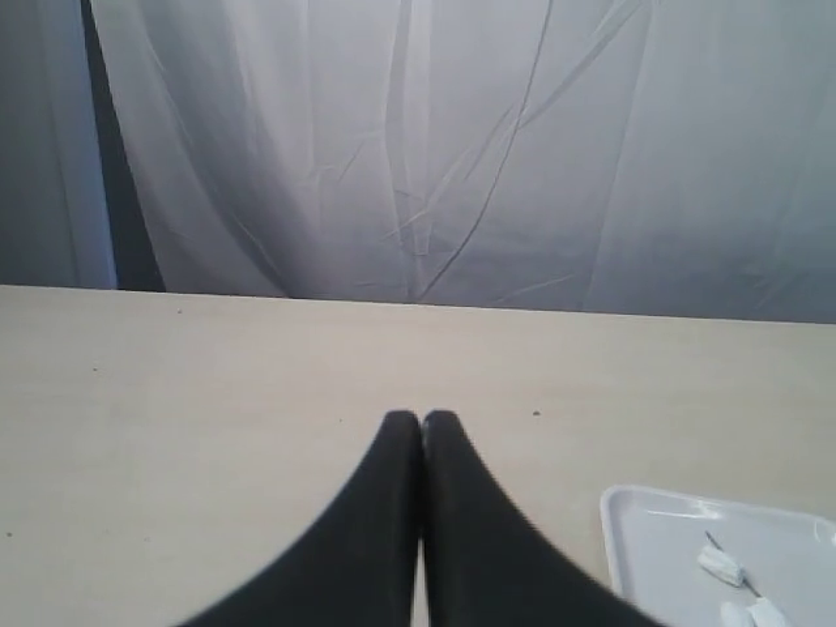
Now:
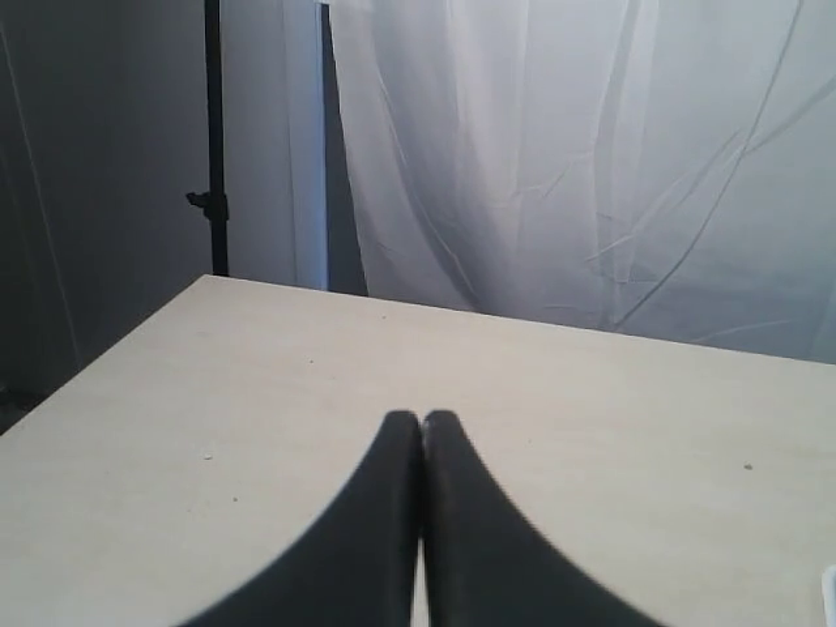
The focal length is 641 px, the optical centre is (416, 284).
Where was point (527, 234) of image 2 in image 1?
[328, 214]
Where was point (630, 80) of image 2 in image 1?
[412, 59]
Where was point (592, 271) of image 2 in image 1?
[394, 246]
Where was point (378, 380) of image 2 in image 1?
[178, 380]
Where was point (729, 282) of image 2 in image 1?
[515, 247]
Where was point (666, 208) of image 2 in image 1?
[456, 182]
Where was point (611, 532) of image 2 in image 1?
hidden
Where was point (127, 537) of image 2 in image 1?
out of view
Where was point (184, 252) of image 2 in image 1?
out of view
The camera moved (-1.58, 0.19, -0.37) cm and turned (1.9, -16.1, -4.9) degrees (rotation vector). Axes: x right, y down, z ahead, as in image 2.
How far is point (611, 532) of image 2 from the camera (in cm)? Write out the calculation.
Match in image 1: hidden, so can't triangulate
Estimated depth ≈ 48.3 cm
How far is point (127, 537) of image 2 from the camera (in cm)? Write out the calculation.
Match in image 1: out of view, so can't triangulate
Estimated depth ≈ 45.6 cm
